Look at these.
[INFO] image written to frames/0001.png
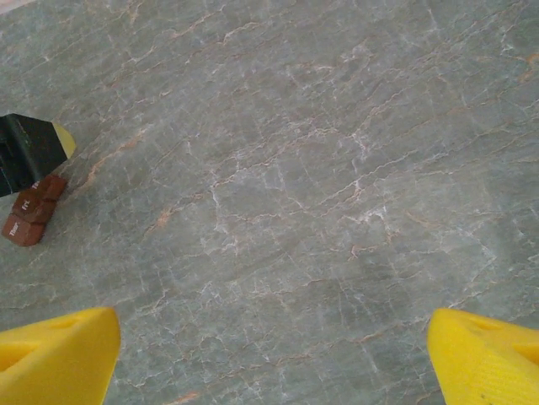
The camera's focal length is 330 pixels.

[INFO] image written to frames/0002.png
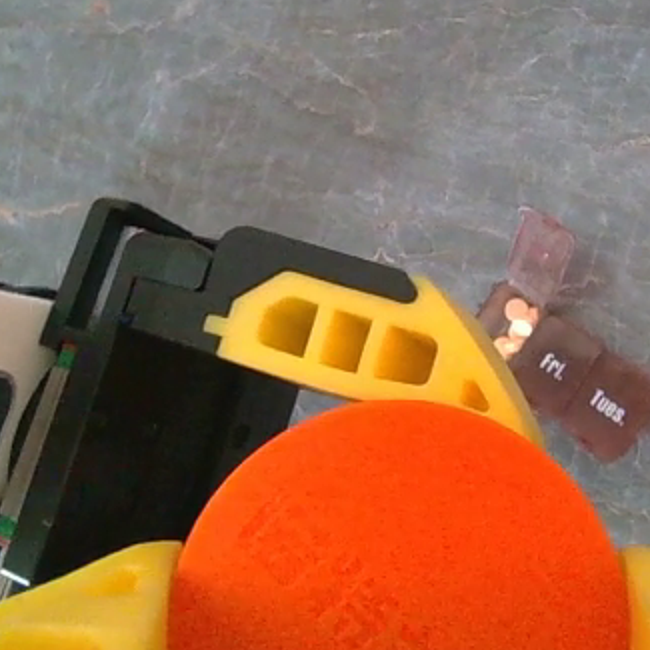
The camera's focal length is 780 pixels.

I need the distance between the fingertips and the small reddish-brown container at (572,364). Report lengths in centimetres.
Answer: 24.2 centimeters
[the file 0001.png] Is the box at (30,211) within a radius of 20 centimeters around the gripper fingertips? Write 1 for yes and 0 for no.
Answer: 0
